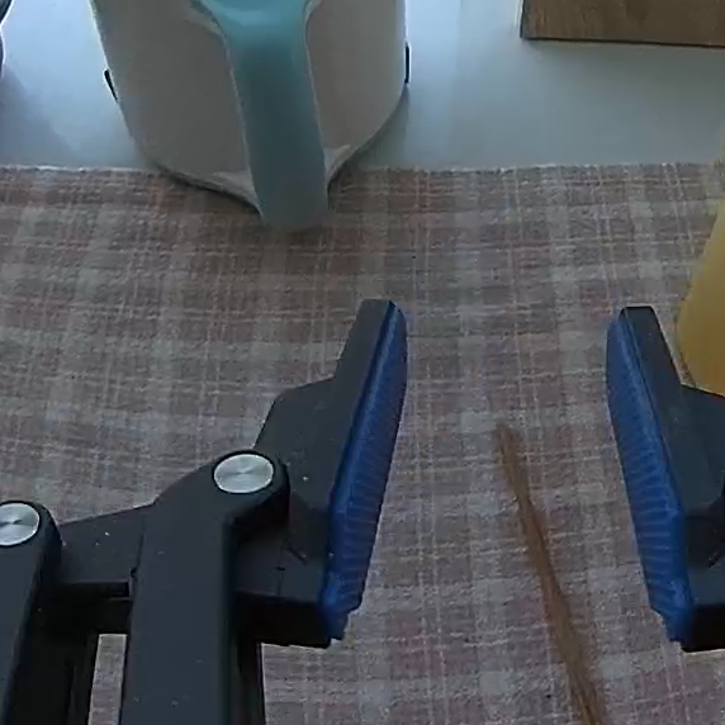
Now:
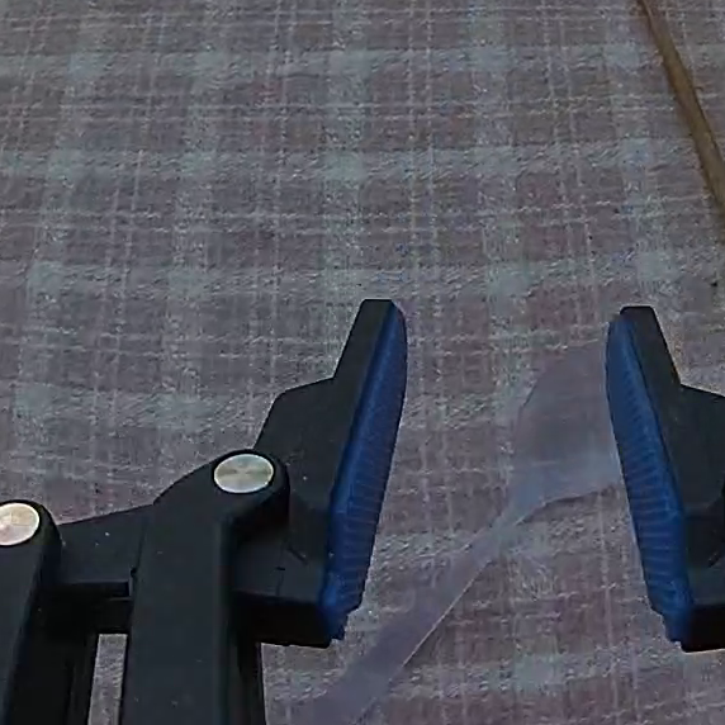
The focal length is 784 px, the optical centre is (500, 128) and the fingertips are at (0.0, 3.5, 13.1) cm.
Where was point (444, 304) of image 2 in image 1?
[326, 708]
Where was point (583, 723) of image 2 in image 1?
out of view
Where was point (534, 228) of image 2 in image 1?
[398, 654]
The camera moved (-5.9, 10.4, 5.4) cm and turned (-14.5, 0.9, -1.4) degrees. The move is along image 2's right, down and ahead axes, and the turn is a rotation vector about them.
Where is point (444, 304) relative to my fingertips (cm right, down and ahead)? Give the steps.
Match in image 1: (326, 708)
Lens distortion: too large to triangulate
Depth by eye ≈ 22.9 cm
Right of the camera = (x − centre x) × depth ÷ focal length = (444 − 500) × 22.9 ÷ 784 = -1.6 cm
Down from the camera = (y − centre y) × depth ÷ focal length = (304 − 128) × 22.9 ÷ 784 = 5.1 cm
From the fingertips = (right, down, depth) − fingertips = (-1.6, 5.1, 22.9) − (0.0, 3.5, 13.1) = (-1.6, 1.6, 9.8) cm
Would closing now pinch that exact spot? no
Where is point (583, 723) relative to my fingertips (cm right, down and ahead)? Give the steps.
Match in image 1: out of view, so can't triangulate
Depth by eye ≈ 17.1 cm
Right of the camera ≈ 2.3 cm
Down from the camera ≈ 16.6 cm
From the fingertips = (right, down, depth) − fingertips = (2.3, 16.6, 17.1) − (0.0, 3.5, 13.1) = (2.3, 13.1, 4.0) cm
Would closing now pinch that exact spot? no
